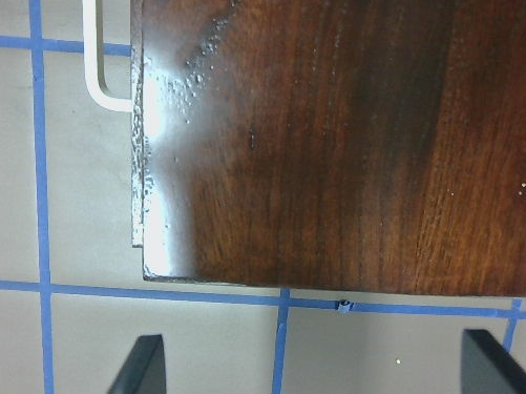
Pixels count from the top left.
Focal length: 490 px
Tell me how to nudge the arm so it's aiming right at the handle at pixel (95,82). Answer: Left by 11.5 cm, then up by 9.2 cm.
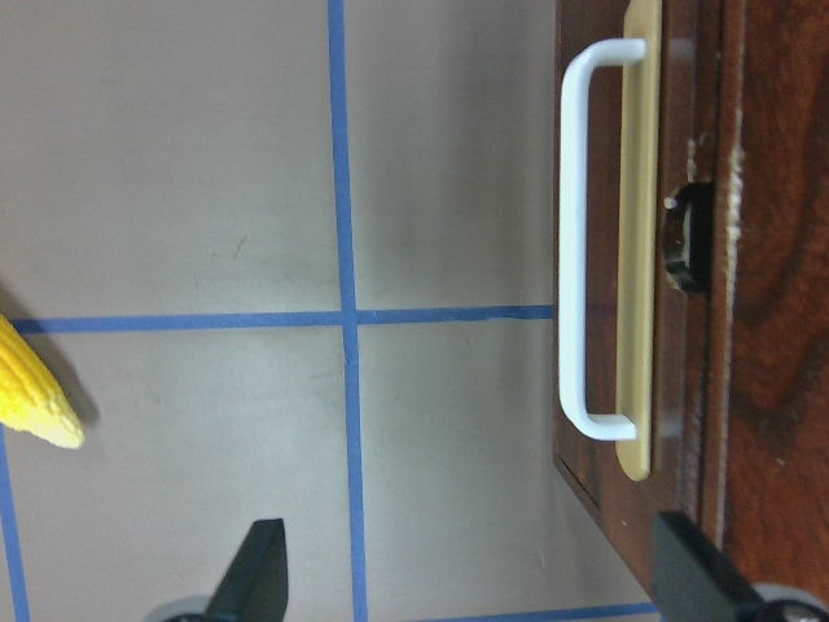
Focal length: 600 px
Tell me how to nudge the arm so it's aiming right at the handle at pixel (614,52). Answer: Right by 6.6 cm, then up by 15.2 cm.
